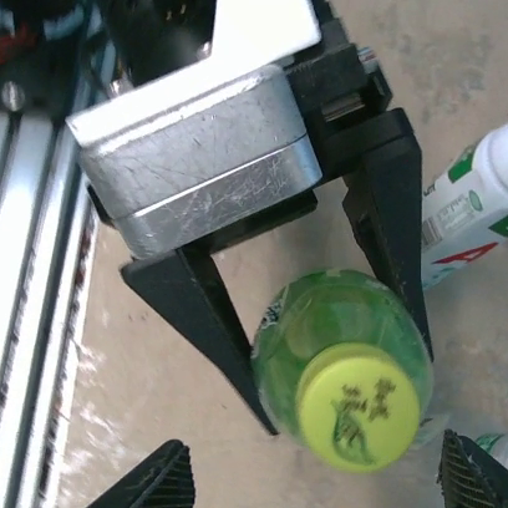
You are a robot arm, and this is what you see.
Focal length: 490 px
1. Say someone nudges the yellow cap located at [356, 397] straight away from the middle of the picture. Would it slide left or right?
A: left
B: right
B
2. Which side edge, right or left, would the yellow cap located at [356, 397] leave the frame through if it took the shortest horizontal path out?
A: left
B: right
B
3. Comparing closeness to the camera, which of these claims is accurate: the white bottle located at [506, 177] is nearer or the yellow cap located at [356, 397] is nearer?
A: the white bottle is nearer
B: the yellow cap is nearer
B
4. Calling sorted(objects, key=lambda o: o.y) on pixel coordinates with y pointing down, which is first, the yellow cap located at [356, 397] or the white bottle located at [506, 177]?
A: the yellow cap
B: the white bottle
B
